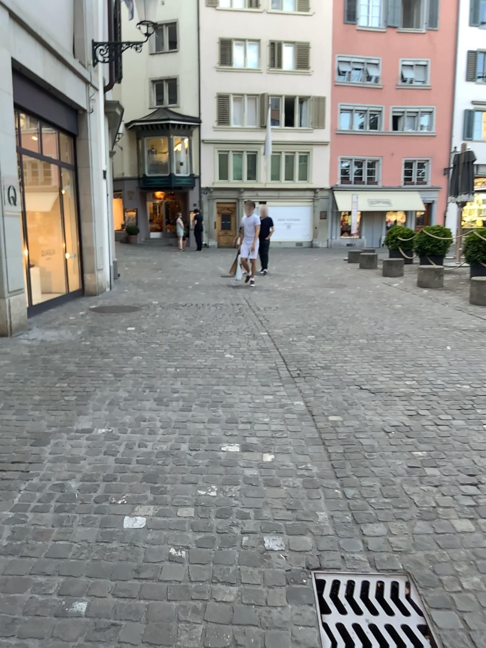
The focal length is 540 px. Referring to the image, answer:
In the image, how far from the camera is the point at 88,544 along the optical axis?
7.25 feet

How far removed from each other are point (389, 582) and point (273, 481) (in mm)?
851

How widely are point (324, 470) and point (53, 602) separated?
1524 mm

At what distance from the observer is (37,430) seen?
3.37 meters

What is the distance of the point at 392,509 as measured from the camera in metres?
2.55

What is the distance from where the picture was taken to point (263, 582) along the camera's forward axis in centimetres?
204

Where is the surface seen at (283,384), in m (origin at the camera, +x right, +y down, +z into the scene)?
(0.34, 0.55, 4.39)

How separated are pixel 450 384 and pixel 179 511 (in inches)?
107

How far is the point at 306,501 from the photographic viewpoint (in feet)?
8.59

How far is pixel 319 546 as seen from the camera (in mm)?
2270

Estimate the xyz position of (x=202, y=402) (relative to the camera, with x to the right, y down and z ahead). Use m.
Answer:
(-0.29, 0.63, 3.96)

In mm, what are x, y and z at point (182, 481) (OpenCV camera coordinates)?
(-305, 838, 2771)

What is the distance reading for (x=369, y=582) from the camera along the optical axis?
6.84ft

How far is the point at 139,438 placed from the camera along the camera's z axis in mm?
3291

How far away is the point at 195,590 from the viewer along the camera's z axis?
1.98 meters

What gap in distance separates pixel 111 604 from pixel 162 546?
1.19 ft

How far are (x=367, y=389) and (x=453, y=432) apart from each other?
95cm
